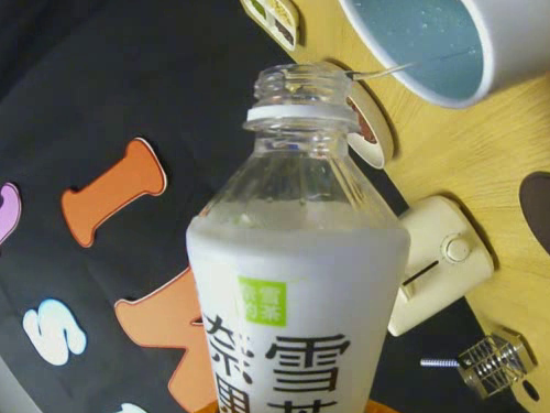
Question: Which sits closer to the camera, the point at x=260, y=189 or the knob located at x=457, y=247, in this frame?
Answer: point at x=260, y=189

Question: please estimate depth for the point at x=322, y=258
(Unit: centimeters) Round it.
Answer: 7

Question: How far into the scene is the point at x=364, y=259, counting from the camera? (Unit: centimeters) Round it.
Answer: 8

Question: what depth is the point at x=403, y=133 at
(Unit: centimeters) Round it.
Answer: 41

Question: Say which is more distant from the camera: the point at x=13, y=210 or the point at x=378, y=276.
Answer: point at x=13, y=210

